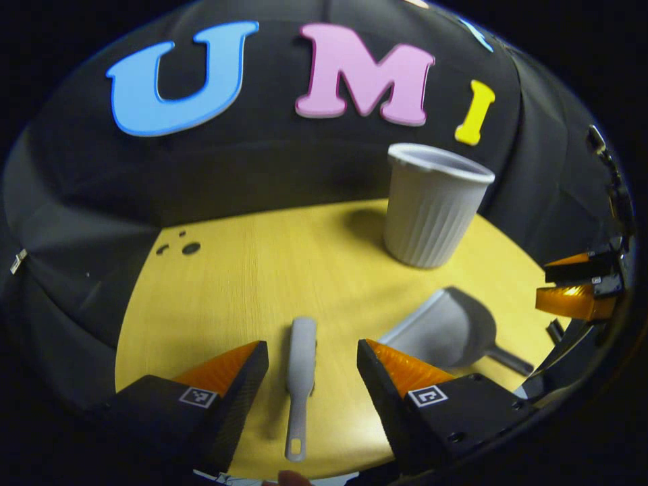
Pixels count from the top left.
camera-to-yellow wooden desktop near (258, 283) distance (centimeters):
40.7
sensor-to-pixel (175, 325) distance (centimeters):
30.1
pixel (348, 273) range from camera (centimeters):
44.2
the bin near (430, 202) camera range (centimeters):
32.8
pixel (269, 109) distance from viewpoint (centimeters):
35.2
